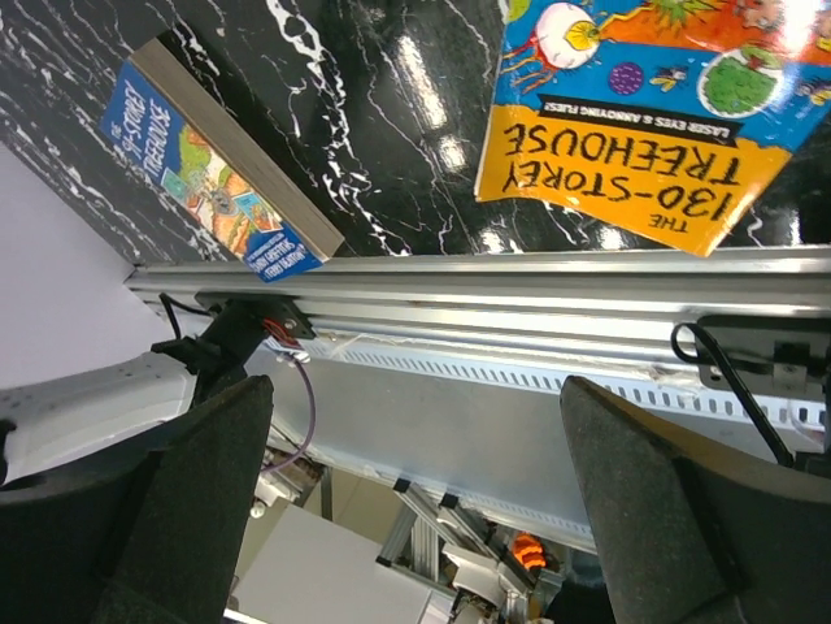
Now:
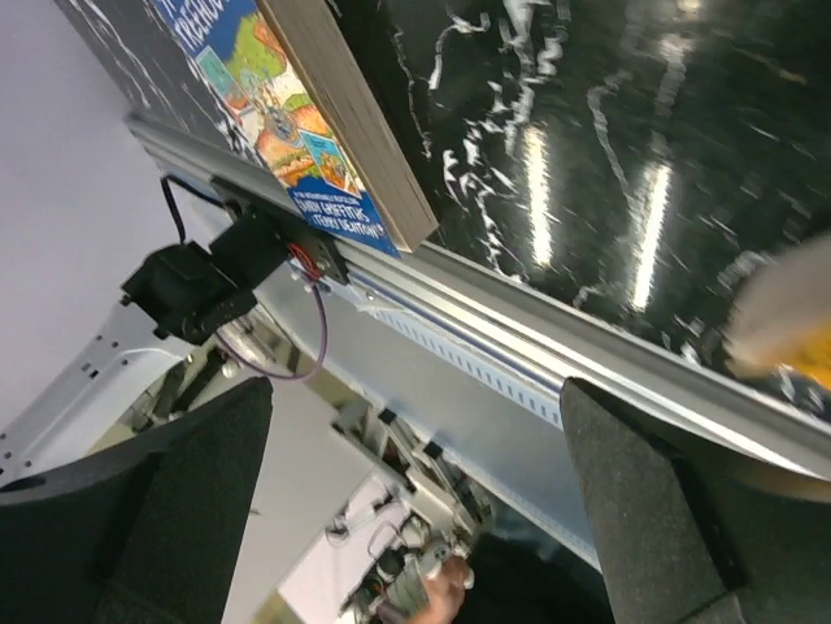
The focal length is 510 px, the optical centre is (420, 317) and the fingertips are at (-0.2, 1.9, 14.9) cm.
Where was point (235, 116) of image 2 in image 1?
[195, 215]
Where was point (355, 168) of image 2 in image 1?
[270, 205]
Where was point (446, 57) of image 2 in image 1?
[296, 113]
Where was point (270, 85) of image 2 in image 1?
[207, 173]
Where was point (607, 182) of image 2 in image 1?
[405, 145]
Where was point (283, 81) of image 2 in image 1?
[212, 165]
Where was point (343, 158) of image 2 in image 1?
[261, 202]
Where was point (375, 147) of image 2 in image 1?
[281, 191]
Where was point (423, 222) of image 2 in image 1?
[332, 237]
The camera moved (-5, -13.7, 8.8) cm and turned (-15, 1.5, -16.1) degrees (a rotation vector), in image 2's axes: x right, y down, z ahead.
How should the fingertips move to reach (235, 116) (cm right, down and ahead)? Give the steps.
Same point in image 1: (195, 215)
Lens distortion: small
With the camera's turn undone = (195, 215) rotated by (15, -1.5, 16.1) degrees = (215, -7)
Parallax in y = -7 - 116 = -123 px
Pixels from centre = -7 - 317 = -324 px
Depth = (focal length * move down - pixels from centre * move ahead) / parallax = (510 * (-13.7) - (-324) * 8.8) / (-123) = (-6987 - (-2851.2)) / (-123) = -4135.8 / (-123) = 33.6 cm
Right of the camera = (x - centre x) * depth / focal length = (235 - 420) * 33.6 / 510 = -12.2 cm
Down from the camera = (y - centre y) * depth / focal length = (116 - 317) * 33.6 / 510 = -13.2 cm
From the fingertips = (right, down, depth) - fingertips = (-12.2, -13.2, 33.6) - (-0.2, 1.9, 14.9) = (-12.0, -15.1, 18.7) cm
Between the fingers? no
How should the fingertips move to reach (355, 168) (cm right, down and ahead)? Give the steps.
Same point in image 1: (270, 205)
Lens distortion: small
With the camera's turn undone = (270, 205) rotated by (15, -1.5, 16.1) degrees = (300, 7)
Parallax in y = 7 - 168 = -161 px
Pixels from centre = 7 - 317 = -310 px
Depth = (focal length * move down - pixels from centre * move ahead) / parallax = (510 * (-13.7) - (-310) * 8.8) / (-161) = (-6987 - (-2728)) / (-161) = -4259 / (-161) = 26.5 cm
Right of the camera = (x - centre x) * depth / focal length = (355 - 420) * 26.5 / 510 = -3.4 cm
Down from the camera = (y - centre y) * depth / focal length = (168 - 317) * 26.5 / 510 = -7.7 cm
From the fingertips = (right, down, depth) - fingertips = (-3.4, -7.7, 26.5) - (-0.2, 1.9, 14.9) = (-3.2, -9.6, 11.6) cm
Between the fingers? no
